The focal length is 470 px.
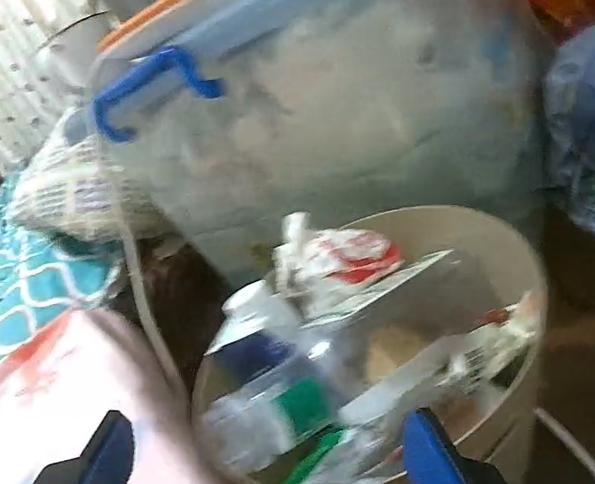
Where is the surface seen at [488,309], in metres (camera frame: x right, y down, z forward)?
(0.124, 0.041, 0.287)

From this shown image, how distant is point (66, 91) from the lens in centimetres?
45.8

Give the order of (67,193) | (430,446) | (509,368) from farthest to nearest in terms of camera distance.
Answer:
1. (67,193)
2. (509,368)
3. (430,446)

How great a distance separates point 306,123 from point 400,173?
8.0 centimetres

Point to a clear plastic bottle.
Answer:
(267, 402)

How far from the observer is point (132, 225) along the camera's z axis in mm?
610

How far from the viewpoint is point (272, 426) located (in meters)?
0.207

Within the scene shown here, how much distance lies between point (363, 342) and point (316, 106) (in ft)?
0.570

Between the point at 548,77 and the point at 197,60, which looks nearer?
the point at 197,60

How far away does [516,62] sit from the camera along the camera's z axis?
422 millimetres

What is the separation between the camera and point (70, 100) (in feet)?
1.559

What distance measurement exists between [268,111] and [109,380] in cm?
24.6

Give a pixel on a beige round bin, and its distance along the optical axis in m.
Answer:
(511, 416), 0.193 m

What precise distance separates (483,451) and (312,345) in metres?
0.115

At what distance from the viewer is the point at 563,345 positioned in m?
0.403

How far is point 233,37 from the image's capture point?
300 mm

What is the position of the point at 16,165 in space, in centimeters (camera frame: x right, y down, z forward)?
(-145.1, -44.6, 214.6)

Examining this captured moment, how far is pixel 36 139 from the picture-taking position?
1.889 metres

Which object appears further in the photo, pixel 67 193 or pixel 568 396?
pixel 67 193
